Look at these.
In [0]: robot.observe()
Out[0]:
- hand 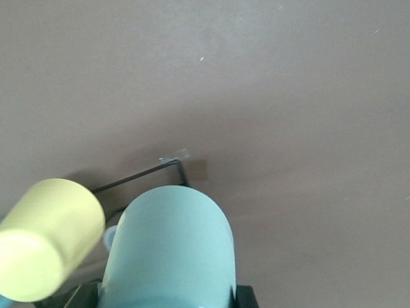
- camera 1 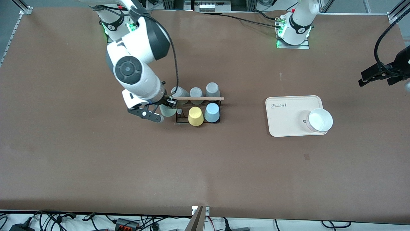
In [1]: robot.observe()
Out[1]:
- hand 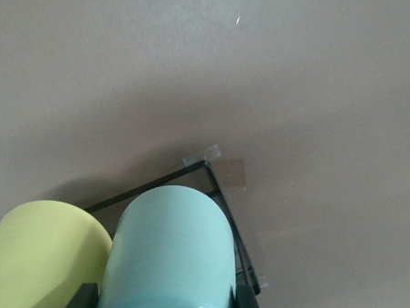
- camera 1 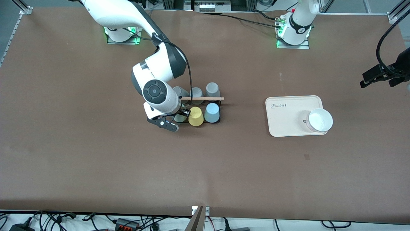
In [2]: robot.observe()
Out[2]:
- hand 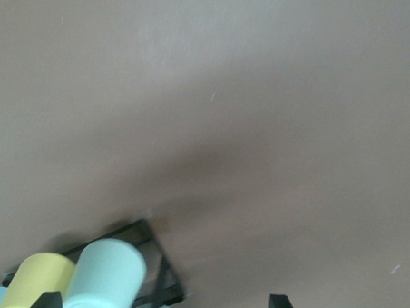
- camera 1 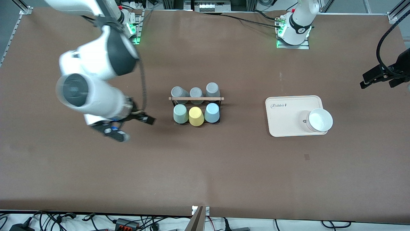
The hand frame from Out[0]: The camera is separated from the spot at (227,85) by 0.366 m.
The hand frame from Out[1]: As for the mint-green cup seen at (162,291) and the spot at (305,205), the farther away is the spot at (305,205).
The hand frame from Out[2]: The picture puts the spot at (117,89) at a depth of 0.420 m.
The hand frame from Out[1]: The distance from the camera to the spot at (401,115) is 0.286 m.
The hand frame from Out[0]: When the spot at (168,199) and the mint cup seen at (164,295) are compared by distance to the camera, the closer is the mint cup seen at (164,295).
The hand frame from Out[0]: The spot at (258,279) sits 0.416 m from the camera.
